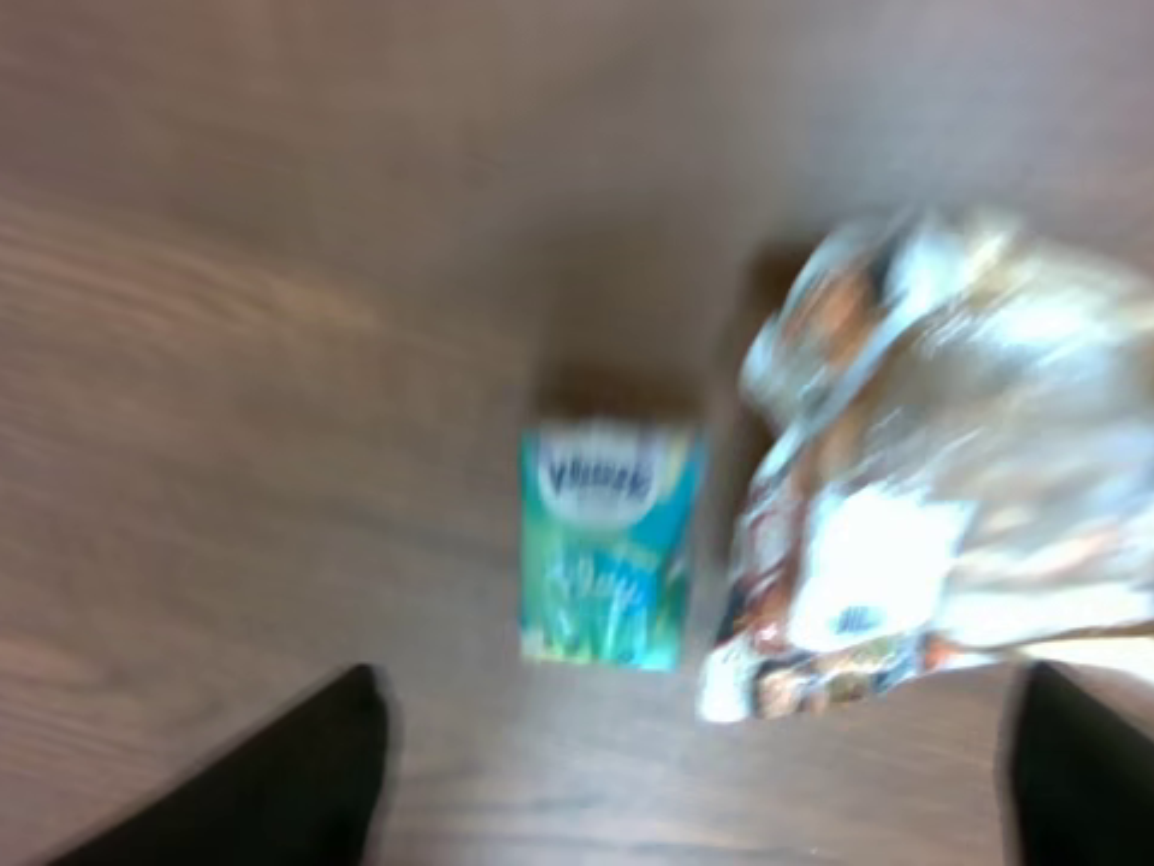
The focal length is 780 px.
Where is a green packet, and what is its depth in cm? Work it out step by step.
Pixel: (611, 472)
Endpoints: (595, 662), (615, 422)
Span in pixels = √((615 − 595)² + (662 − 422)²) = 241 px
Physical span ≈ 7.1 cm
Depth = focal length × physical span ÷ span in pixels = 780 × 7.1 ÷ 241 = 23.0 cm
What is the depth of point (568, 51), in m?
0.22
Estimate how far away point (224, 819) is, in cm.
6.1
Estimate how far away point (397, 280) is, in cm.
23.8
